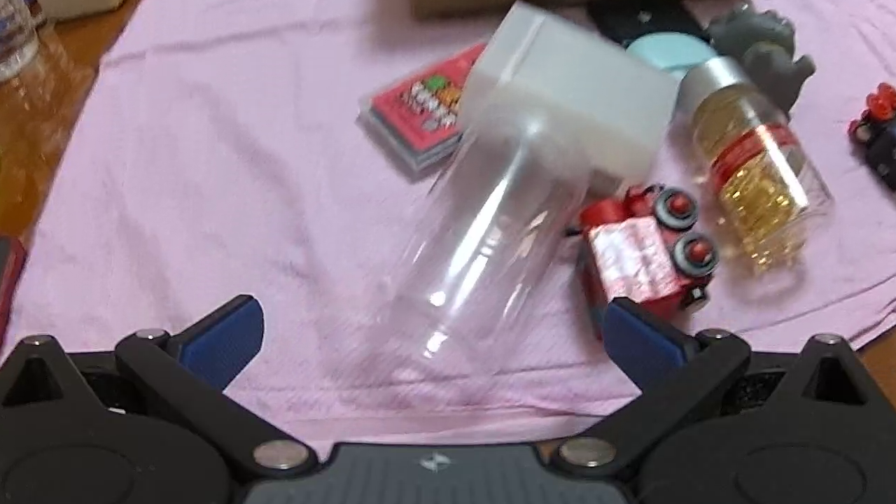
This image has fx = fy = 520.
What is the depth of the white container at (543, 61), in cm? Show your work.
Physical size: about 8.0 cm
Opposite edges: (479, 58), (662, 141)
Size in pixels = sqrt((662 - 479)^2 + (141 - 58)^2) = 201 px
Distance from the camera = focal length * physical size / size in pixels = 520 * 8.0 / 201 = 20.7 cm
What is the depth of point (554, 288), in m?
0.197
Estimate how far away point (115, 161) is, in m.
0.257
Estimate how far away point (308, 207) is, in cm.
23.0
